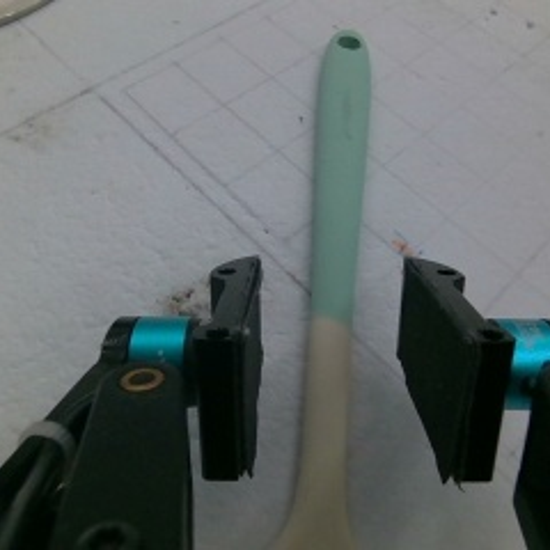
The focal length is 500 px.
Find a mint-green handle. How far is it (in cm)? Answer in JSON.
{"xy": [342, 83], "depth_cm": 15.6}
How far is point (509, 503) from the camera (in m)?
0.104
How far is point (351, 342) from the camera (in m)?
0.120
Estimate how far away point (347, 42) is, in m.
0.169
